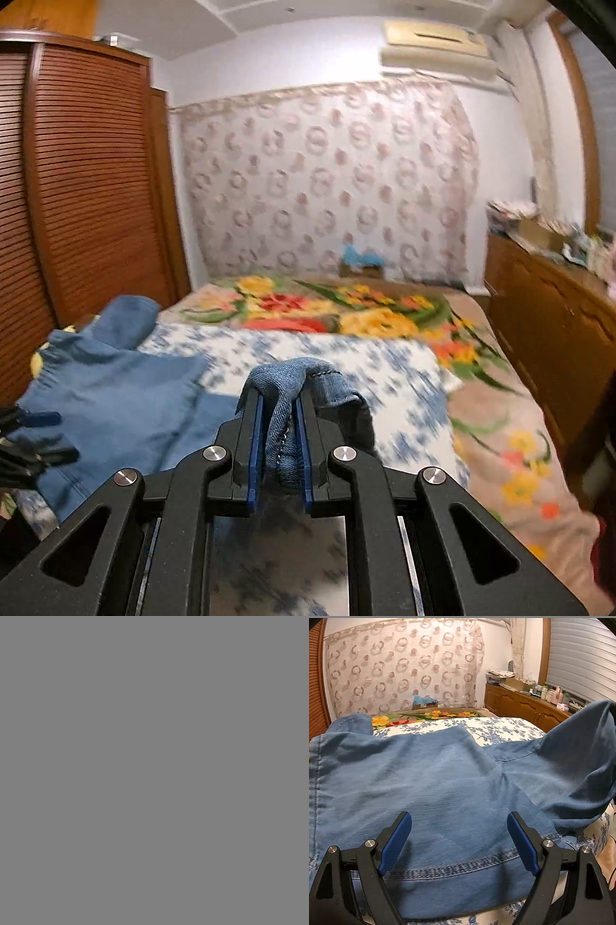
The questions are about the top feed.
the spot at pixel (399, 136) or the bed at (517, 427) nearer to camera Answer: bed at (517, 427)
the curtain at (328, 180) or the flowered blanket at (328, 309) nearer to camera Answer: flowered blanket
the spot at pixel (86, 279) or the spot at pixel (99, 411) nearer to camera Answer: spot at pixel (99, 411)
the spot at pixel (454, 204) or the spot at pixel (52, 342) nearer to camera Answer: spot at pixel (52, 342)
